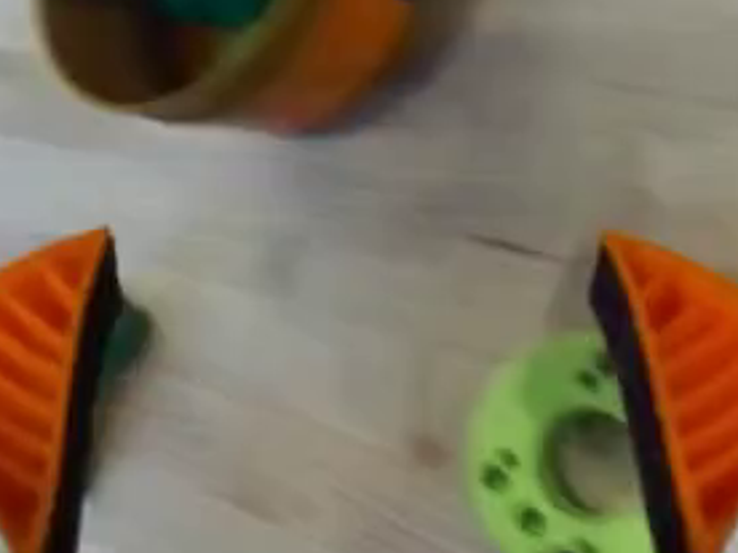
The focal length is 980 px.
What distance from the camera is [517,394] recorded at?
13.54 inches

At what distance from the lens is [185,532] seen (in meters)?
0.44

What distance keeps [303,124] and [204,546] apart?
0.19 m

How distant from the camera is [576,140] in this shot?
36.5cm

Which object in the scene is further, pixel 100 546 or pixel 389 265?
pixel 100 546

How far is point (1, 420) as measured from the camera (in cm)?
13.3

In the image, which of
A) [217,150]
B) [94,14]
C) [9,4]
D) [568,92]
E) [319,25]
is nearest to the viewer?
[319,25]

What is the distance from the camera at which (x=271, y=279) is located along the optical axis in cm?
43.2

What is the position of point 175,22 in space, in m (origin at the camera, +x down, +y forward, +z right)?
(-0.115, 0.436, -0.088)

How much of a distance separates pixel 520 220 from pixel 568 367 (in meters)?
0.06

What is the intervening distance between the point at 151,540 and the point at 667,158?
0.923 feet

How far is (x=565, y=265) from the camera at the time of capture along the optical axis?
363 millimetres

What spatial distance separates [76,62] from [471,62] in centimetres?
15.8

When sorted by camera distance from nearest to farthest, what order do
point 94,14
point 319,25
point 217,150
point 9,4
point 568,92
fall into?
point 319,25, point 568,92, point 94,14, point 217,150, point 9,4

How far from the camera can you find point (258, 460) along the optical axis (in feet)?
1.39

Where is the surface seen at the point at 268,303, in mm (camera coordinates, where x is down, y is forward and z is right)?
(12, 432, -44)

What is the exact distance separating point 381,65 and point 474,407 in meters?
0.14

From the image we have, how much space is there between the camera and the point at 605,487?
1.112 feet

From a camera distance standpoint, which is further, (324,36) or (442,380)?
(442,380)

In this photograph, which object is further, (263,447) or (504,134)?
(263,447)

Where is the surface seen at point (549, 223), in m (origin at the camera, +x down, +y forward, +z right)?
(-0.020, 0.368, 0.067)

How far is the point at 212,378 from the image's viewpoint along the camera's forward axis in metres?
0.44

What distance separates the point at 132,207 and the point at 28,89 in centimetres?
11.3
